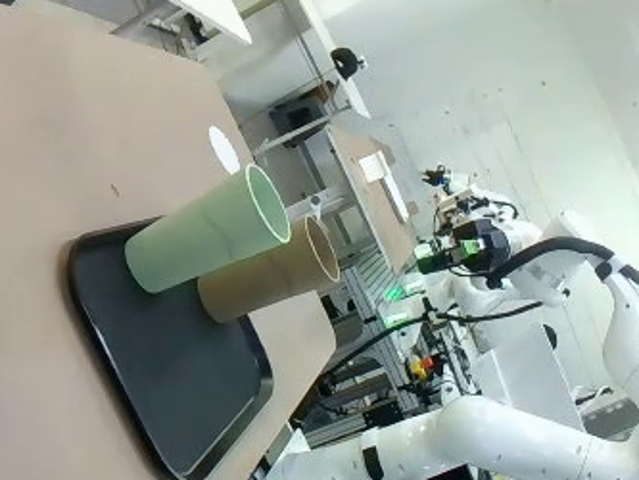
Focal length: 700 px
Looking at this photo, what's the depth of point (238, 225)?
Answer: 2.1 ft
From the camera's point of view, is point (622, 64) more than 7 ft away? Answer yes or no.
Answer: yes
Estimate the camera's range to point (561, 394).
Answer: 8.4 ft
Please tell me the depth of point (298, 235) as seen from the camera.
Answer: 2.6 ft
